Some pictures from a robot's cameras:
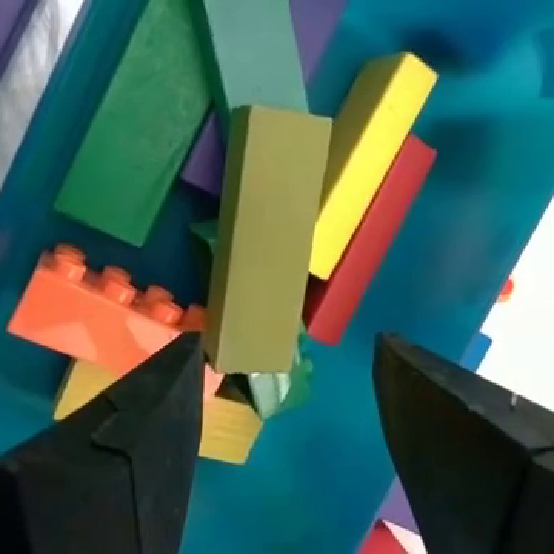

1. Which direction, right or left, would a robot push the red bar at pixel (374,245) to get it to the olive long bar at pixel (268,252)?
left
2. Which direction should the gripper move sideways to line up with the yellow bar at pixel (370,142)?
right
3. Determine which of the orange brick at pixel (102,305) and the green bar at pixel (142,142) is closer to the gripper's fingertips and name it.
orange brick
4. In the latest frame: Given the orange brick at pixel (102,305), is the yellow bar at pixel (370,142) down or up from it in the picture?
up
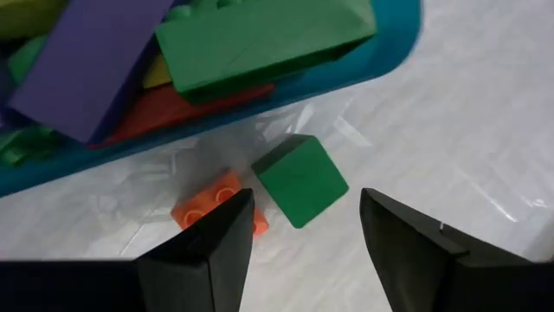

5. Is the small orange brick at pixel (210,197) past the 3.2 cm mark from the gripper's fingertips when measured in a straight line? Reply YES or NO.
YES
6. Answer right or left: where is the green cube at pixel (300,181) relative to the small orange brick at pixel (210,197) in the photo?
right
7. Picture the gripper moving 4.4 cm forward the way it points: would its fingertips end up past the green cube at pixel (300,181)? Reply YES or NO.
YES
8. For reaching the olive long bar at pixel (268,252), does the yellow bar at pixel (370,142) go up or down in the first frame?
down
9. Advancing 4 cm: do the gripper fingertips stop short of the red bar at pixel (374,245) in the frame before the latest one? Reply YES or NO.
YES
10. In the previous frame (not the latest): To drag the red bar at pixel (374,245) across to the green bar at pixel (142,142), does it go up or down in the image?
up
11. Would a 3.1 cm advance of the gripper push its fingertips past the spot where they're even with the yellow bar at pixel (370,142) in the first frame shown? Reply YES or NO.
NO
